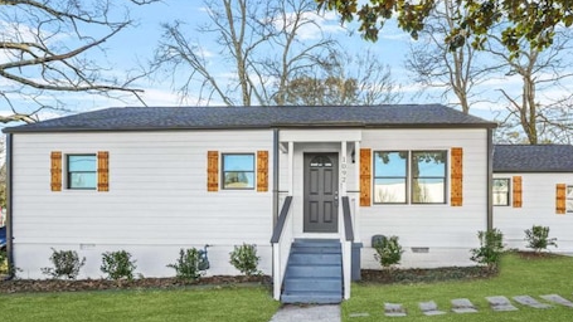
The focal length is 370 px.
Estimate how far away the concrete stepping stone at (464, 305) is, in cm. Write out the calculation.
Edges: (451, 309), (476, 308)
Actual size ≈ 38.2 cm
Size in the image = √((476 − 451)² + (309 − 308)²) = 25 px
Distance from the camera = focal length × actual size / size in the image = 370 × 38.2 / 25 = 565.4 cm
